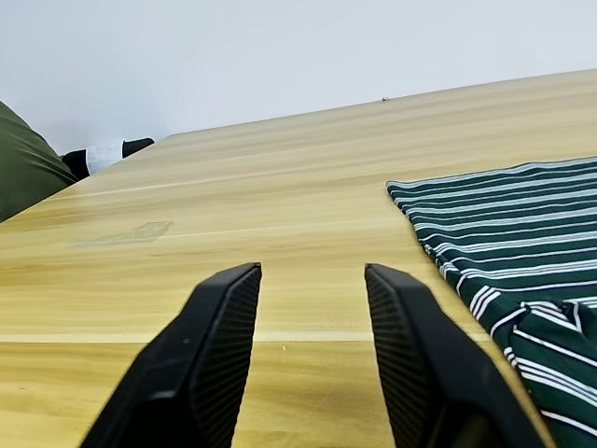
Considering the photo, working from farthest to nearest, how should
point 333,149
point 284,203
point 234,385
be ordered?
point 333,149 > point 284,203 > point 234,385

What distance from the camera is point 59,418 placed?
173mm

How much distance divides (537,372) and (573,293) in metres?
0.079

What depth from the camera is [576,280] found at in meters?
0.192

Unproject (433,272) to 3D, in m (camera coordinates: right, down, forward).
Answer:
(0.104, 0.024, 0.225)

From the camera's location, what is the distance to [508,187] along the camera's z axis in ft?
1.002

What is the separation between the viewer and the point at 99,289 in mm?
277

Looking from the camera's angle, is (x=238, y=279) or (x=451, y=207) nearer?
(x=238, y=279)

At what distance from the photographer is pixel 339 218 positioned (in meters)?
0.321

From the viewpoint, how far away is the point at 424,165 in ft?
1.303

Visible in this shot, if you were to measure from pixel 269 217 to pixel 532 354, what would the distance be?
0.272 meters

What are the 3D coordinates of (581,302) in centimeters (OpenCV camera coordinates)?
(17.3, 3.8, 17.4)

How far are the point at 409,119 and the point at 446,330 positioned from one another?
2.087 ft

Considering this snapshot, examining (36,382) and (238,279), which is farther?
(36,382)

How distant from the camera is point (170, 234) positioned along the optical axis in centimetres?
35.1

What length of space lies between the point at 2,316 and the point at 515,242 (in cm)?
46.8

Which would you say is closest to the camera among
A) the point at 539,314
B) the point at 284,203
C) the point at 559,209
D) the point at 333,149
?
the point at 539,314

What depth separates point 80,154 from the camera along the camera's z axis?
937 millimetres

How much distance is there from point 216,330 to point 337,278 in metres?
0.184

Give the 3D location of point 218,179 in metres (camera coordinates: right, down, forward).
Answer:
(-0.147, -0.109, 0.491)

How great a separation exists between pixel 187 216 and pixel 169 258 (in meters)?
0.100

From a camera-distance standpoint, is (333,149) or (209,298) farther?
(333,149)

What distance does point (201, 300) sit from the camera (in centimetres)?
7.0
